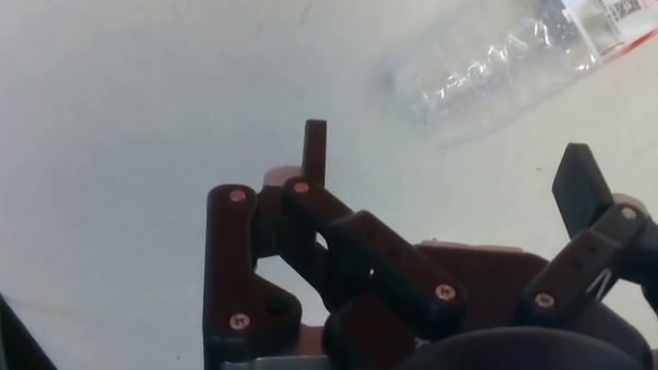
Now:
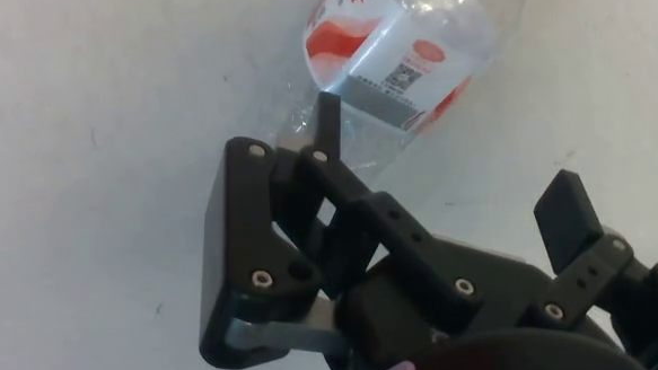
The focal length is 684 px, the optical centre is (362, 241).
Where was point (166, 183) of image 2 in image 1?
[334, 79]
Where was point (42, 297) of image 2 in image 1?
[148, 169]
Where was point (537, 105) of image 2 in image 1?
[648, 93]
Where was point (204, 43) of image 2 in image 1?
out of view
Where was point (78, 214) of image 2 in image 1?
[241, 88]
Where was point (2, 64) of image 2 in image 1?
out of view
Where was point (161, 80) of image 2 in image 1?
out of view
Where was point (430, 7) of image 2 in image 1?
out of view
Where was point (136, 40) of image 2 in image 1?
out of view
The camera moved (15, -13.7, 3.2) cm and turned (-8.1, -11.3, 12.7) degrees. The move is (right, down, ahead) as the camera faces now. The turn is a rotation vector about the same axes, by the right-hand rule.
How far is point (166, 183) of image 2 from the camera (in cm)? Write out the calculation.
Match in image 1: (334, 79)
Lens distortion: small
Without the rotation = (334, 79) rotated by (8.1, 11.3, -12.7) degrees = (423, -33)
Disparity in x = 423 − 166 = 257 px
Pixels from centre = 423 − 362 = 61 px
Depth = (focal length × move right − pixels from centre × move ahead) / disparity = (684 × 15 − 61 × 3.2) / 257 = (10260 − 195.2) / 257 = 10064.8 / 257 = 39.2 cm
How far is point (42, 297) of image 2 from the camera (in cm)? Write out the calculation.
Match in image 1: (148, 169)
Lens distortion: small
Without the rotation = (148, 169) rotated by (8.1, 11.3, -12.7) degrees = (265, 108)
Disparity in x = 265 − 42 = 223 px
Pixels from centre = 265 − 362 = -97 px
Depth = (focal length × move right − pixels from centre × move ahead) / disparity = (684 × 15 − (-97) × 3.2) / 223 = (10260 − (-310.4)) / 223 = 10570.4 / 223 = 47.4 cm
